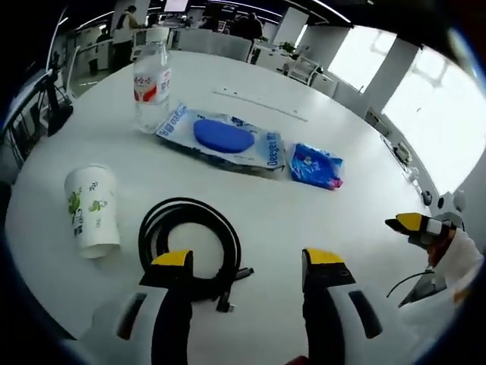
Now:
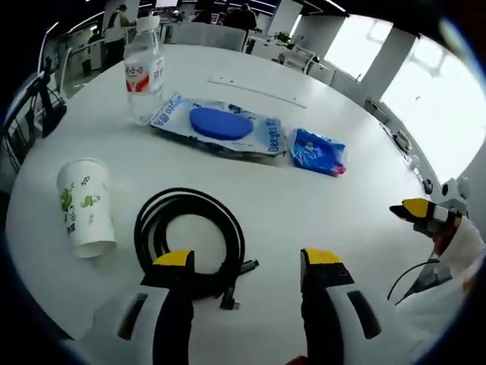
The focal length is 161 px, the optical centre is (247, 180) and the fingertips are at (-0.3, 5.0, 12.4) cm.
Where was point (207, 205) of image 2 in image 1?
[207, 215]
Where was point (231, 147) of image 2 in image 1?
[232, 160]
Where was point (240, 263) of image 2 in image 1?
[236, 270]
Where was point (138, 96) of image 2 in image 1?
[145, 105]
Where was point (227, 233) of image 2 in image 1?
[225, 242]
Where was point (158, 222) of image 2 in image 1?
[160, 229]
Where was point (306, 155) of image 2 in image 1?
[304, 169]
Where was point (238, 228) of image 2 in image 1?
[236, 237]
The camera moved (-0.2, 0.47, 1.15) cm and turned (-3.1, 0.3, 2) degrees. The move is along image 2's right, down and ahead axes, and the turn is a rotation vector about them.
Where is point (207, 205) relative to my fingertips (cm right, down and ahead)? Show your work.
Same point in image 1: (207, 215)
Lens distortion: small
With the camera's turn undone = (207, 215) rotated by (3.1, -0.3, -2) degrees = (208, 207)
Parallax in y = 207 - 205 = 2 px, too small to triangulate
Depth ≈ 16.7 cm
Right of the camera ≈ -4.3 cm
Down from the camera ≈ 2.7 cm
From the fingertips = (right, down, depth) - fingertips = (-4.3, 2.7, 16.7) - (-0.3, 5.0, 12.4) = (-4.0, -2.3, 4.3) cm
Between the fingers? no
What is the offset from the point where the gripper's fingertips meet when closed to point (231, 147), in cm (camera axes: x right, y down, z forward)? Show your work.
Same point in image 1: (232, 160)
Lens distortion: small
With the camera's turn undone = (232, 160) rotated by (3.1, -0.3, -2) degrees = (230, 152)
Parallax in y = 152 - 147 = 5 px, too small to triangulate
Depth ≈ 21.6 cm
Right of the camera = (x - centre x) × depth / focal length = (231 - 247) × 21.6 / 161 = -2.1 cm
Down from the camera = (y - centre y) × depth / focal length = (147 - 180) × 21.6 / 161 = -4.4 cm
From the fingertips = (right, down, depth) - fingertips = (-2.1, -4.4, 21.6) - (-0.3, 5.0, 12.4) = (-1.8, -9.4, 9.2) cm
Between the fingers? no
